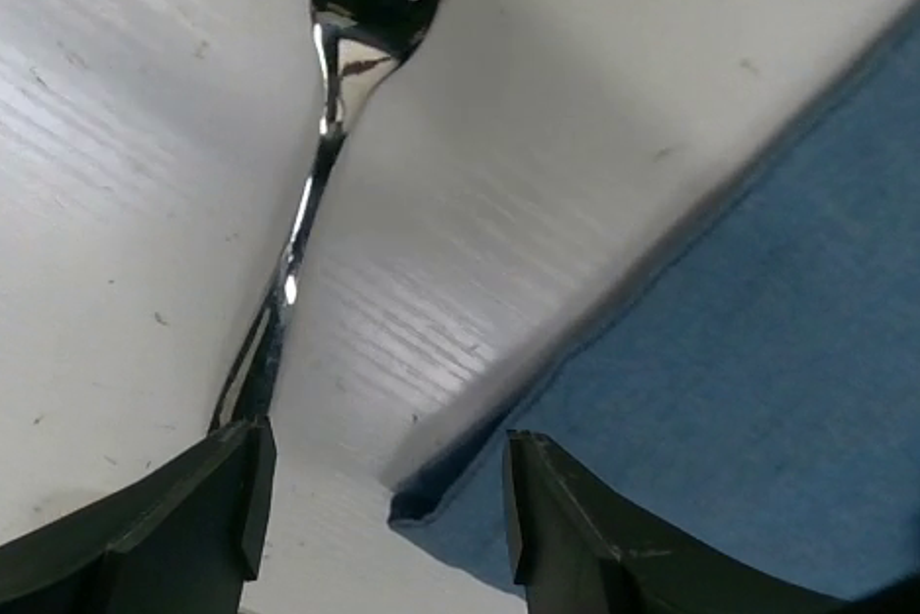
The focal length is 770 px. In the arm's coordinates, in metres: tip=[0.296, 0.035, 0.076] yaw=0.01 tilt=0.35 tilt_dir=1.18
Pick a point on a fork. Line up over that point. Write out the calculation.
Fork: at (371, 22)
Going straight down, the gripper lands at: (358, 299)
Offset right in the picture ≈ 0.005 m
Offset up in the picture ≈ 0.067 m
Picture right, in the arm's axes = (cos(yaw), sin(yaw)) = (cos(0.01), sin(0.01)) = (1.000, 0.010)
Picture up, in the arm's axes = (-sin(yaw), cos(yaw)) = (-0.010, 1.000)
Move = offset right × picture right + offset up × picture up = 0.005 × (1.000, 0.010) + 0.067 × (-0.010, 1.000) = (0.004, 0.067) m
Target = tip + move = (0.296, 0.035) + (0.004, 0.067) = (0.300, 0.102) m
Length of the move = √(0.004² + 0.067²) = 0.067 m
Already lined up (within 0.02 m)? 0.067 ≥ 0.02, so no
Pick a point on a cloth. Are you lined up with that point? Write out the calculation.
Cloth: at (817, 391)
Going straight down, the gripper lands at: (358, 299)
Offset right in the picture ≈ 0.135 m
Offset up in the picture ≈ -0.036 m
Picture right, in the arm's axes = (cos(yaw), sin(yaw)) = (cos(0.01), sin(0.01)) = (1.000, 0.010)
Picture up, in the arm's axes = (-sin(yaw), cos(yaw)) = (-0.010, 1.000)
Move = offset right × picture right + offset up × picture up = 0.135 × (1.000, 0.010) + (-0.036) × (-0.010, 1.000) = (0.135, -0.035) m
Target = tip + move = (0.296, 0.035) + (0.135, -0.035) = (0.431, 0.000) m
Length of the move = √(0.135² + (-0.035)²) = 0.139 m
Lined up (within 0.02 m)? 0.139 ≥ 0.02, so no
